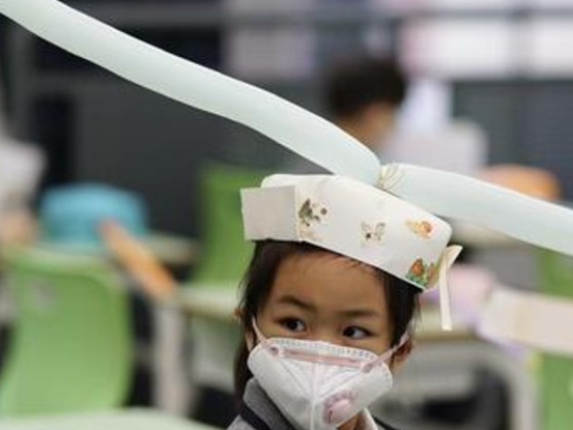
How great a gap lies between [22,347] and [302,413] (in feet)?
7.51

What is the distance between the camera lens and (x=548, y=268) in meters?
4.90

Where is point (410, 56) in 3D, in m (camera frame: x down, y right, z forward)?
(-0.59, 0.46, 8.59)

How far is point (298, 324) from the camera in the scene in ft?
7.17

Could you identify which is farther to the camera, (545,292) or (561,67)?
(561,67)

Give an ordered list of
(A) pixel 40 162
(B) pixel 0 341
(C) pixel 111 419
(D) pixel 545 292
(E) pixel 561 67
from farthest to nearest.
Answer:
(E) pixel 561 67, (A) pixel 40 162, (B) pixel 0 341, (D) pixel 545 292, (C) pixel 111 419

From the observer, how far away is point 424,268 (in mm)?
2213

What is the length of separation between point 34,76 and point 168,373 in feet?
7.75

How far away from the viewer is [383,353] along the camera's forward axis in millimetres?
2199

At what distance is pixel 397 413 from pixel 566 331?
106 inches

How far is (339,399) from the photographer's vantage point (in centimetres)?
216

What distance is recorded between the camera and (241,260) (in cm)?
612

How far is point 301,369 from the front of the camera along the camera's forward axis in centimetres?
215

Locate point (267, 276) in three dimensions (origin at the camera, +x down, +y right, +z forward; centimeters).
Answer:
(6, -2, 220)

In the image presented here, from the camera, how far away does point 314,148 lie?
223cm

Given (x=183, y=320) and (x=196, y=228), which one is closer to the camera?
(x=183, y=320)

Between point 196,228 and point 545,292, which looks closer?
point 545,292

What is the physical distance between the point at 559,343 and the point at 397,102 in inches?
106

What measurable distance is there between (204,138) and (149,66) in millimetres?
5654

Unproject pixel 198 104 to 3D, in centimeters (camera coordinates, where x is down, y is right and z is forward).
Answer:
(-11, -8, 220)

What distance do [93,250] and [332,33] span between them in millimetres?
2249

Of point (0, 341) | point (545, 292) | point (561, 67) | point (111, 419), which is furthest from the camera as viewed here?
point (561, 67)

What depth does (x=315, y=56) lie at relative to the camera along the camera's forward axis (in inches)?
332
